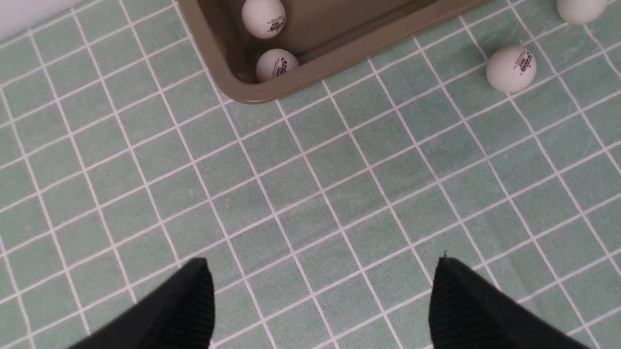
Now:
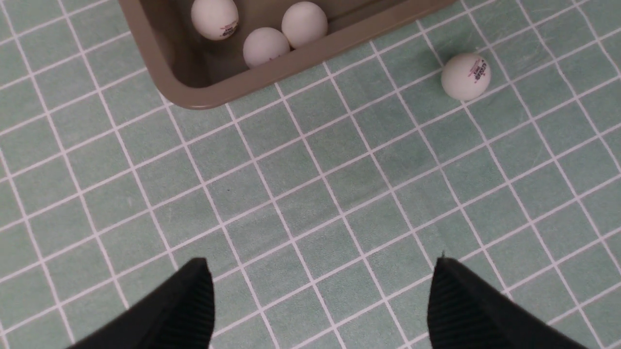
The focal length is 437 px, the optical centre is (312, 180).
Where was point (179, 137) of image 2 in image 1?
[234, 133]
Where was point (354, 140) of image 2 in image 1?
[400, 134]
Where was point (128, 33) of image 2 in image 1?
[187, 37]
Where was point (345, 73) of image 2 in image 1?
[390, 69]
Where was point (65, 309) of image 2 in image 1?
[135, 290]
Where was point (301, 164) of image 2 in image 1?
[349, 156]
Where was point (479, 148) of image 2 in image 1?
[526, 139]
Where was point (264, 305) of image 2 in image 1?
[315, 290]
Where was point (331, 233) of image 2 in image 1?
[379, 223]
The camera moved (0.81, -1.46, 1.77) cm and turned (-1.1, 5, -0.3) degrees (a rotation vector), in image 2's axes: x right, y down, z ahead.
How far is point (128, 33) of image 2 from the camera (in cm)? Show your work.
Match in image 1: (187, 37)
Lens distortion: small
With the camera's turn undone = (187, 37) rotated by (1.1, -5, 0.3) degrees = (144, 22)
Disparity in x = 144 - 128 = 16 px
Pixels from centre = 144 - 312 = -168 px
Depth = (focal length × move right - pixels from centre × move ahead) / disparity = (437 × 0.81 - (-168) × 1.77) / 16 = (353.97 - (-297.36)) / 16 = 651.33 / 16 = 40.7 cm
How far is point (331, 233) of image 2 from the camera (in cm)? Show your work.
Match in image 1: (379, 223)
Lens distortion: small
With the camera's turn undone = (379, 223) rotated by (1.1, -5, 0.3) degrees = (340, 214)
Disparity in y = 214 - 233 = -19 px
Pixels from centre = 214 - 180 = 34 px
Depth = (focal length × move down - pixels from centre × move ahead) / disparity = (437 × (-1.46) - 34 × 1.77) / (-19) = (-638.02 - 60.18) / (-19) = -698.2 / (-19) = 36.7 cm
